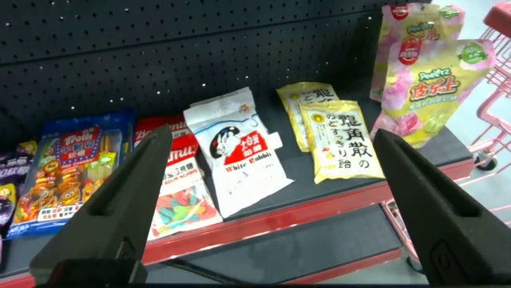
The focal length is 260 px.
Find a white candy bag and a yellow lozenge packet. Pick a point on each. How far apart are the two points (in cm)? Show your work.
White candy bag: pixel (224, 123), depth: about 50.0 cm
Yellow lozenge packet: pixel (345, 157), depth: about 48.7 cm
Difference in the image plane: about 23.5 cm
Depth difference = 50.0 - 48.7 = 1.3 cm
Total distance = sqrt(difference in the image plane^2 + depth difference^2) = sqrt(23.5^2 + 1.3^2) = 23.5 cm
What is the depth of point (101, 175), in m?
0.457
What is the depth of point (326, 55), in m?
0.587
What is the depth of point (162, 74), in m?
0.519
